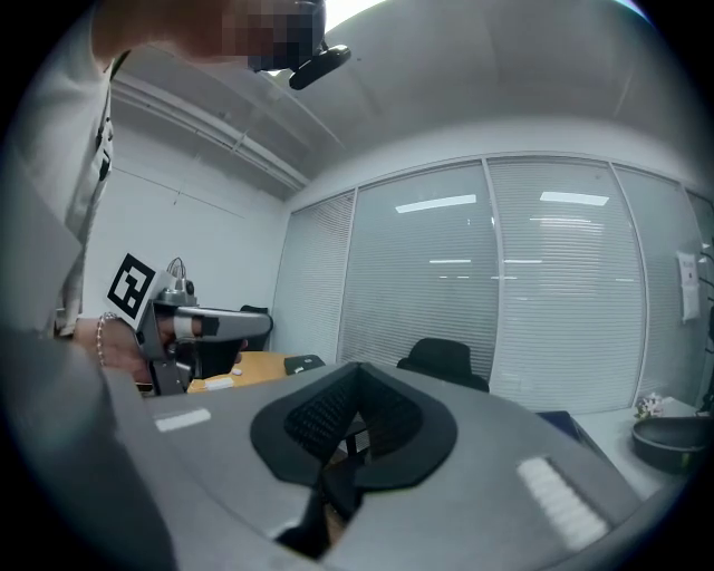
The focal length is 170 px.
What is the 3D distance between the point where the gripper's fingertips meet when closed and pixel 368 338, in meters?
1.15

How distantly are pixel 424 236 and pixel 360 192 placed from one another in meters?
0.82

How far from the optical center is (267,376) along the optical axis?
0.91 metres

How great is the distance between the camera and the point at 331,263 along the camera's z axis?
153.7 centimetres

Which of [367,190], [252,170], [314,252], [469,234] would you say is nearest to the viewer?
[469,234]

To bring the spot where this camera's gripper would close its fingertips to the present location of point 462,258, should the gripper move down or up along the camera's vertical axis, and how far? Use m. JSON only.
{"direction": "up", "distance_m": 0.199}

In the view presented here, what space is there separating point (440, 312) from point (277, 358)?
1277 mm

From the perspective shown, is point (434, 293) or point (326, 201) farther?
point (326, 201)

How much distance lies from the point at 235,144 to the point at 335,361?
96.39 inches

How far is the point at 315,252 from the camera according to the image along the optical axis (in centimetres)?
171.8

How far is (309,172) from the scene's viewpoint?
2198mm

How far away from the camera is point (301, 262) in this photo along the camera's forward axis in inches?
72.02

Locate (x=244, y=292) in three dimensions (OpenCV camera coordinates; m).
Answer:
(-1.457, 0.136, 1.927)

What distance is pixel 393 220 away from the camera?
1.25 m

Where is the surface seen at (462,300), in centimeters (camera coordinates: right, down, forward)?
(60.7, 10.7, 88.4)

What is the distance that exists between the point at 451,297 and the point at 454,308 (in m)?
0.07

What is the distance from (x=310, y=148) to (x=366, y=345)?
9.128ft

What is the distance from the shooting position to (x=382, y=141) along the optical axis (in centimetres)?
147.2

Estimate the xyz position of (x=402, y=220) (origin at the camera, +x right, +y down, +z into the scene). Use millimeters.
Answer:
(335, -471, 1212)

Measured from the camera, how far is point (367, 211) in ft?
4.66

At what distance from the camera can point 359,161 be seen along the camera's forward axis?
1599 mm

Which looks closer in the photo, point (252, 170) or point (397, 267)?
point (397, 267)

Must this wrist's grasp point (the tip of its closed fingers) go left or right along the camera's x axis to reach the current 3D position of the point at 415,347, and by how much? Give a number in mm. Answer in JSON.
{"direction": "right", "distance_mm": 331}

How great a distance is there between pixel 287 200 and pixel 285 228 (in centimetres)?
57.5

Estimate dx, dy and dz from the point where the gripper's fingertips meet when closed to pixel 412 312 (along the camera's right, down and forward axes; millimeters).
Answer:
(358, 146, 944)

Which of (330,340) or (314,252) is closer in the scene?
(330,340)

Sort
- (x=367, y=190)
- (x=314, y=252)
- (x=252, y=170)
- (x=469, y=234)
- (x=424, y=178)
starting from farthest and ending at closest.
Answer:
(x=252, y=170) > (x=314, y=252) > (x=367, y=190) > (x=424, y=178) > (x=469, y=234)
